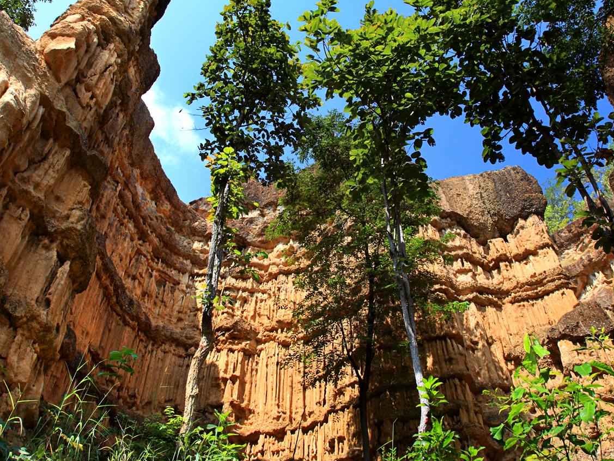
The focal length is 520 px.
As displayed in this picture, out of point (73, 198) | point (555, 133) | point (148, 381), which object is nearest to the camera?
point (555, 133)

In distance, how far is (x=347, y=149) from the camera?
1429 centimetres

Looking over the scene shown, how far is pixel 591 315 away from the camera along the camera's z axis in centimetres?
1598

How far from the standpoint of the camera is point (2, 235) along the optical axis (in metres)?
8.85

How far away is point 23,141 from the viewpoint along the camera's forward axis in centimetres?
905

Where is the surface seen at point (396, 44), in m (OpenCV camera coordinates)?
(1.15, -2.40, 6.50)

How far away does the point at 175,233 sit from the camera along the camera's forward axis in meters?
19.8

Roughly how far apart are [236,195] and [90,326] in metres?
6.88

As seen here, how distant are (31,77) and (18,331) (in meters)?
4.59

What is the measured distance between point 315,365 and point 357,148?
1106cm

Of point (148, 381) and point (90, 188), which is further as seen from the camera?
point (148, 381)

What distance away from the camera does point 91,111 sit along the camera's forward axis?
11.5 meters

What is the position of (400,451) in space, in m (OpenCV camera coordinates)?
(2.46, 5.80, 14.28)

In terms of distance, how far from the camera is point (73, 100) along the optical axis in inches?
429

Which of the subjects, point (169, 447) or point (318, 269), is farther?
point (318, 269)

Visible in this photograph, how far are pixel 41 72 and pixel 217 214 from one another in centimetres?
466

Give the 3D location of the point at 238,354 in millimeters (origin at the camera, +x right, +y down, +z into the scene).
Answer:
(-2346, 4170, 18043)

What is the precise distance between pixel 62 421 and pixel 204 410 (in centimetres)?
782

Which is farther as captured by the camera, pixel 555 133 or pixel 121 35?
pixel 121 35

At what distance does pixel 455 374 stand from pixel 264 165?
948 centimetres

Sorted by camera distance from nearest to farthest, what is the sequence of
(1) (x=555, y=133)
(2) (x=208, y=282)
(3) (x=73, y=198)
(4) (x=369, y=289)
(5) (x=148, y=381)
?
(1) (x=555, y=133) → (2) (x=208, y=282) → (3) (x=73, y=198) → (4) (x=369, y=289) → (5) (x=148, y=381)

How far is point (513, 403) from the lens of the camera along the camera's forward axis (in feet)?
10.2

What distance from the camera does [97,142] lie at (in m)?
12.1
